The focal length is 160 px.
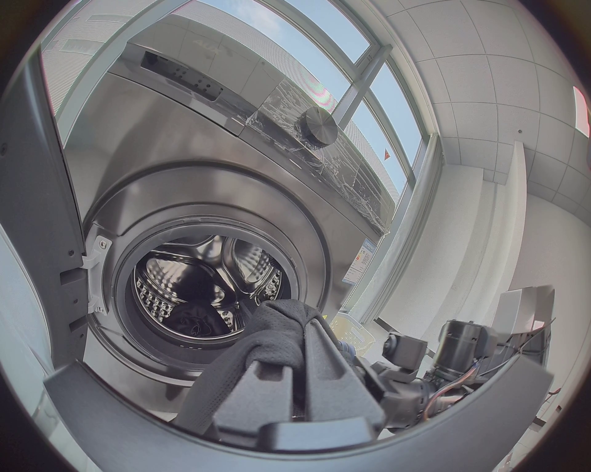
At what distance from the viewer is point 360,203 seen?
0.281 m

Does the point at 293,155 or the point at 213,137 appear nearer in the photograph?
the point at 213,137

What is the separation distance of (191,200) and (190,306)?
1.154 feet

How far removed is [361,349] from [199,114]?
93.6cm

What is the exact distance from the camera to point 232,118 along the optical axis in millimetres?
150

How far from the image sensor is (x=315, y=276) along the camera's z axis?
12.00 inches

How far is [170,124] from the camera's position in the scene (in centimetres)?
12.4

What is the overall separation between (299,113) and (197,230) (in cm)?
20.1

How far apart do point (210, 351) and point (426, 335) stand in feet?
8.359

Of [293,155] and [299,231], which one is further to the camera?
[299,231]

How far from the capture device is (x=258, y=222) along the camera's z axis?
0.221 metres

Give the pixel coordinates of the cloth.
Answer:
(271, 339)

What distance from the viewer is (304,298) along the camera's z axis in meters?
0.315

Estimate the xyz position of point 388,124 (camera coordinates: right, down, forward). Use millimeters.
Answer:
(982, -1166, 1309)

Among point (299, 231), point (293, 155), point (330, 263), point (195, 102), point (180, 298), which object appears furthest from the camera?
point (180, 298)

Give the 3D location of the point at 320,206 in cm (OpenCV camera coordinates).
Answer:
(4.1, -4.6, 24.7)

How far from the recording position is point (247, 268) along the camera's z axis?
1.865 ft

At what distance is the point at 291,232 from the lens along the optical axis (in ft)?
0.823
